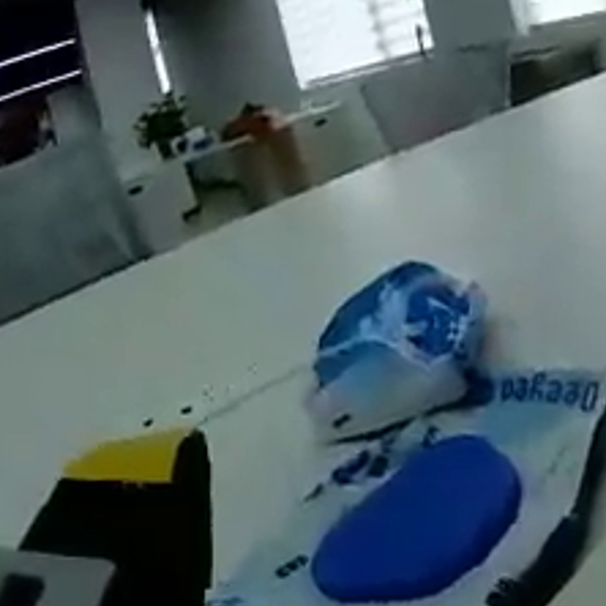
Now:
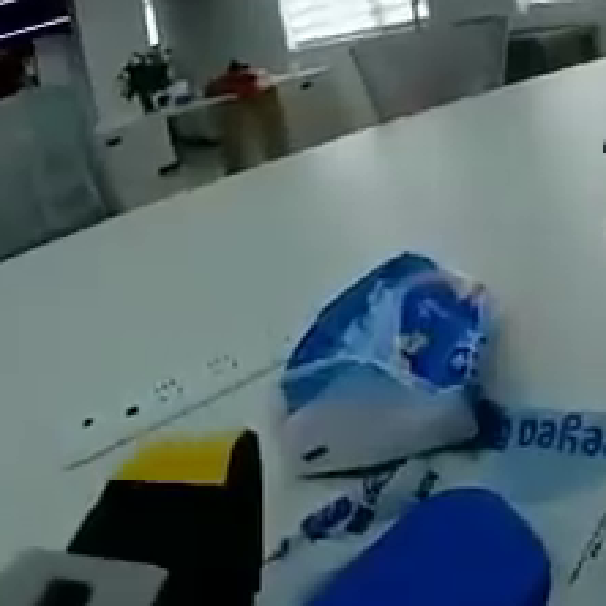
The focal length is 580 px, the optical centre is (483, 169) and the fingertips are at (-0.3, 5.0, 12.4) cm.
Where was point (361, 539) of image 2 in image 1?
[378, 480]
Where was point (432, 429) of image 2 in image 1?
[432, 394]
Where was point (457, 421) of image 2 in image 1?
[450, 385]
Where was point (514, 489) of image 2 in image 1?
[496, 433]
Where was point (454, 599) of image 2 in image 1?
[446, 512]
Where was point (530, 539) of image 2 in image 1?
[507, 467]
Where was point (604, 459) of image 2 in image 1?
[564, 405]
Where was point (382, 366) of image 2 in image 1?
[393, 346]
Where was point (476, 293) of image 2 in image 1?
[470, 290]
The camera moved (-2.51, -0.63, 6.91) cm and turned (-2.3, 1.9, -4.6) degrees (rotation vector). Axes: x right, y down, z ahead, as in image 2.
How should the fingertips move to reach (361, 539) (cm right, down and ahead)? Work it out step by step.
In image 1: (378, 480)
Lens distortion: too large to triangulate
Depth ≈ 19.1 cm
Right of the camera ≈ -4.8 cm
Down from the camera ≈ 14.6 cm
From the fingertips = (right, down, depth) - fingertips = (-4.8, 14.6, 19.1) - (-0.3, 5.0, 12.4) = (-4.5, 9.6, 6.7) cm
Would closing now pinch that exact spot? no
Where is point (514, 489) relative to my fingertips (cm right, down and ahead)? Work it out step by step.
In image 1: (496, 433)
Lens distortion: too large to triangulate
Depth ≈ 20.7 cm
Right of the camera ≈ 1.3 cm
Down from the camera ≈ 12.9 cm
From the fingertips = (right, down, depth) - fingertips = (1.3, 12.9, 20.7) - (-0.3, 5.0, 12.4) = (1.6, 7.9, 8.3) cm
Would closing now pinch that exact spot? no
